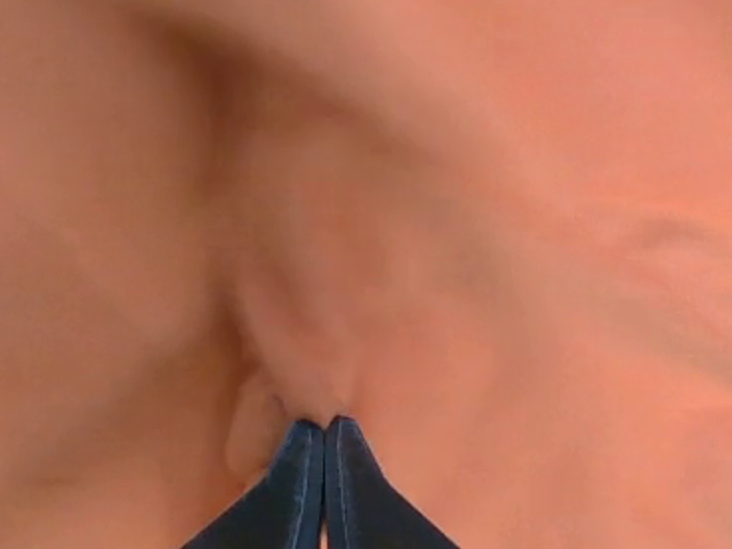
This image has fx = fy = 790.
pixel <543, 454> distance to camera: 178 millimeters
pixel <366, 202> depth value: 148 millimeters
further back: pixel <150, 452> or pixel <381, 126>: pixel <150, 452>
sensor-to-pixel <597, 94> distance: 160 millimeters
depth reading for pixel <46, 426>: 158 millimeters
